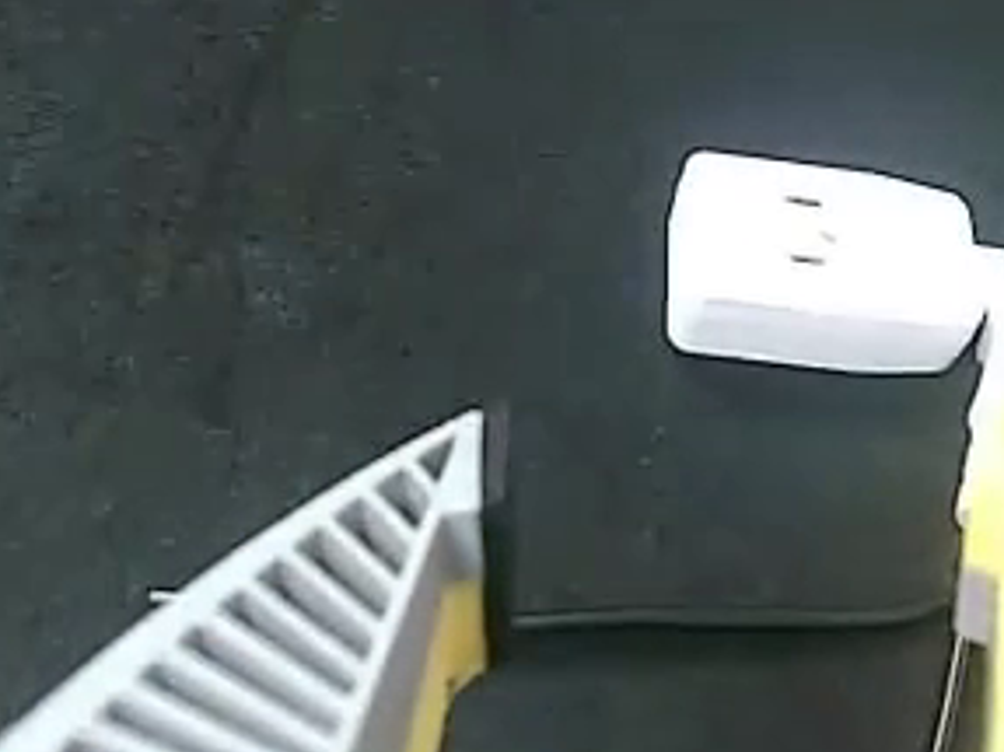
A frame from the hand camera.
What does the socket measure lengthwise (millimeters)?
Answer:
About 53 millimeters.
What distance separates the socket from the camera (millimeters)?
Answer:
About 251 millimeters.
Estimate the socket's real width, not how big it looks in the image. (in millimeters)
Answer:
About 33 millimeters.
